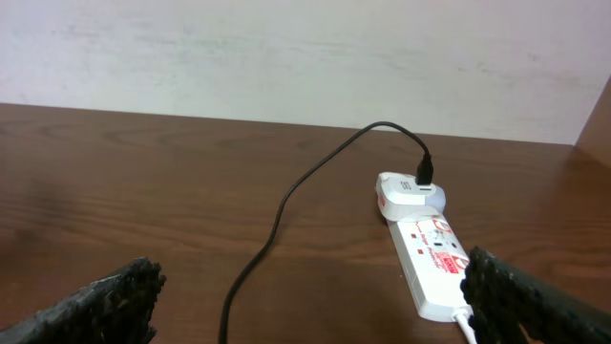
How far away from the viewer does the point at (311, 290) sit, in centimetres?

approximately 28.6 centimetres

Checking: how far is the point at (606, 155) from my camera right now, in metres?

approximately 0.551 metres

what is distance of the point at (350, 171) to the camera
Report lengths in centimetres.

approximately 47.1 centimetres

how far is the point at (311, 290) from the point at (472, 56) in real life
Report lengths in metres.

approximately 0.506 metres

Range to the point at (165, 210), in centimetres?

approximately 36.7 centimetres

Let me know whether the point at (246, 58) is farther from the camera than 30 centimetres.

yes

